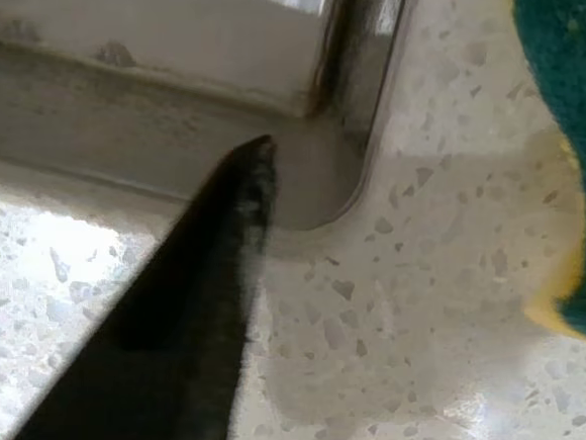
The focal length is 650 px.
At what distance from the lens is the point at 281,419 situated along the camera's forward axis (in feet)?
0.473

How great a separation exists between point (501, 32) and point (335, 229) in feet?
0.175

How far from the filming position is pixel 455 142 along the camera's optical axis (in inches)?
5.21

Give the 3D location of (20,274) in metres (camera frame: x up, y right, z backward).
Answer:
(-0.011, -0.054, -0.142)

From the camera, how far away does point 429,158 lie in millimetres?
133

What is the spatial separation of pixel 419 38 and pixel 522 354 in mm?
72

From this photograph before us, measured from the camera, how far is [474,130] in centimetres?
13.2

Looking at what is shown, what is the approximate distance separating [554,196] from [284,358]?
67 millimetres

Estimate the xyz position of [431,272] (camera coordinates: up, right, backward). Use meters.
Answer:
(-0.011, 0.030, -0.137)

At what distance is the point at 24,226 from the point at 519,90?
10.5 centimetres

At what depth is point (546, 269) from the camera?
13.6 centimetres

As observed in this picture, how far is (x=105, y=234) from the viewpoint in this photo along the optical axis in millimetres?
141

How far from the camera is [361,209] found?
5.31 inches

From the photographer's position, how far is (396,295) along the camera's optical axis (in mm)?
138

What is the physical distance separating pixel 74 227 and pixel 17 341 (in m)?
0.026

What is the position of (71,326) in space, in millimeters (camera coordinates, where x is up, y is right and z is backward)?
(-22, -45, -144)

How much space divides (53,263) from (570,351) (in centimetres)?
11.1

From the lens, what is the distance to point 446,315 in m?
0.139
